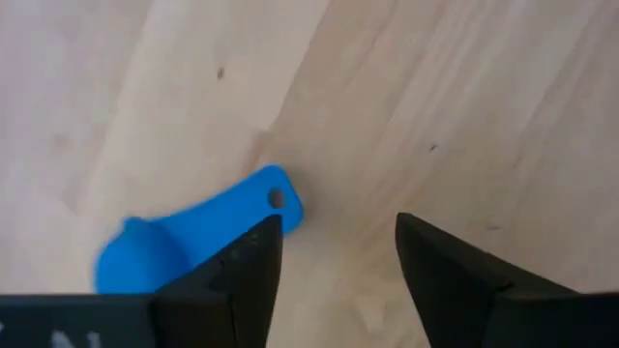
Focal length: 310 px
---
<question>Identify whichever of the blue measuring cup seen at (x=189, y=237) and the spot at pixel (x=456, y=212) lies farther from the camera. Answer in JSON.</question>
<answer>{"result": "blue measuring cup seen at (x=189, y=237)"}</answer>
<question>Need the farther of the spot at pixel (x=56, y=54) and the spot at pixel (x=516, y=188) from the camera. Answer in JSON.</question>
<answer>{"result": "spot at pixel (x=56, y=54)"}</answer>
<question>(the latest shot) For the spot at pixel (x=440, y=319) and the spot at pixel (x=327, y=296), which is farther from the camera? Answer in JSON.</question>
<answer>{"result": "spot at pixel (x=327, y=296)"}</answer>
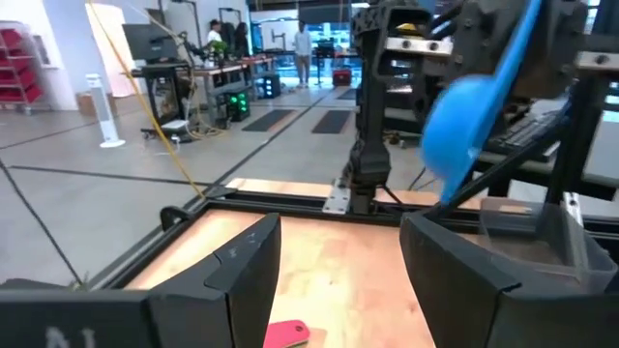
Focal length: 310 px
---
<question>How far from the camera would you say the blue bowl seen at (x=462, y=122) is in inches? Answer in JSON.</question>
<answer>{"result_in": 5.6}</answer>
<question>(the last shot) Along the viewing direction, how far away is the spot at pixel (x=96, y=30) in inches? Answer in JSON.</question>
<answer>{"result_in": 193.6}</answer>
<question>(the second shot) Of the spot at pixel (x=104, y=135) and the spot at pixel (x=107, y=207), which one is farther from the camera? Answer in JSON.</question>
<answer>{"result": "spot at pixel (x=104, y=135)"}</answer>
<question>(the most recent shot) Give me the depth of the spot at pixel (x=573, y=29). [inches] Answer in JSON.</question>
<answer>{"result_in": 7.4}</answer>
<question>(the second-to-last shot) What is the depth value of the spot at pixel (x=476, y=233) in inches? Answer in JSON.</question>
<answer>{"result_in": 5.1}</answer>
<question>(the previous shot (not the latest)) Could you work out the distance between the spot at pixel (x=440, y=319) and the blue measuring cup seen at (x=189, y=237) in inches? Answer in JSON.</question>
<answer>{"result_in": 5.0}</answer>
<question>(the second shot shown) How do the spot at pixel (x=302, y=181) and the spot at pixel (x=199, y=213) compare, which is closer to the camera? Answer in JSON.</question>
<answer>{"result": "spot at pixel (x=199, y=213)"}</answer>
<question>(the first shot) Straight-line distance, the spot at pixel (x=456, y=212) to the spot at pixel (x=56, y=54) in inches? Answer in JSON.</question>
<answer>{"result_in": 9.7}</answer>
